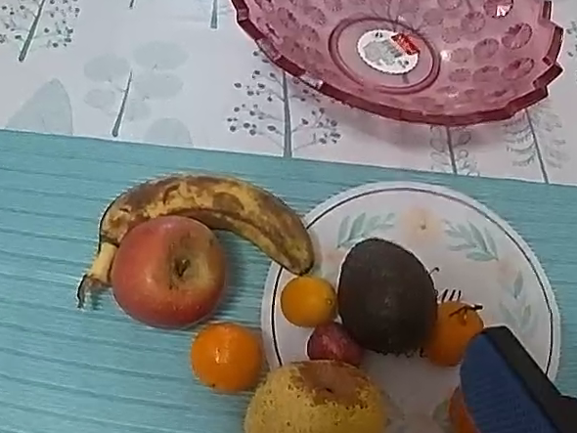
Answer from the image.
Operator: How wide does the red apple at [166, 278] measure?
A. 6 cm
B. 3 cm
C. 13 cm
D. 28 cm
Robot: A
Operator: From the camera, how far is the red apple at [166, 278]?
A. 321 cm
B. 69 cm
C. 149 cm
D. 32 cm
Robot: D
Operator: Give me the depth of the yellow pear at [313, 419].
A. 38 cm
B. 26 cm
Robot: B
